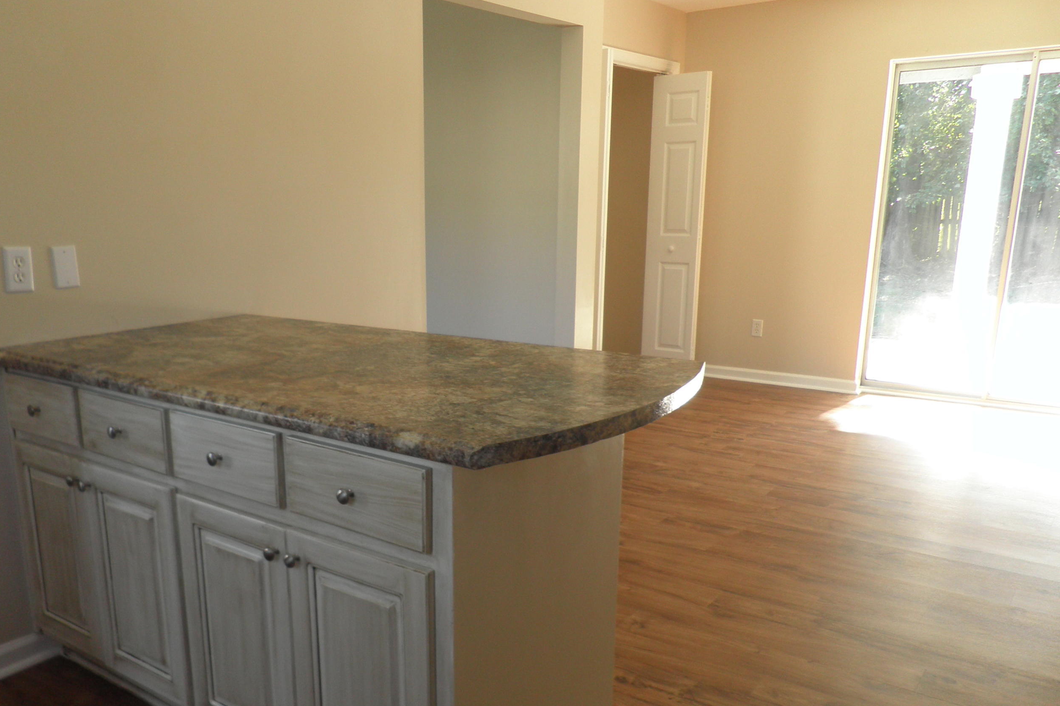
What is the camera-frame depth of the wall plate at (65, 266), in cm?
243.2
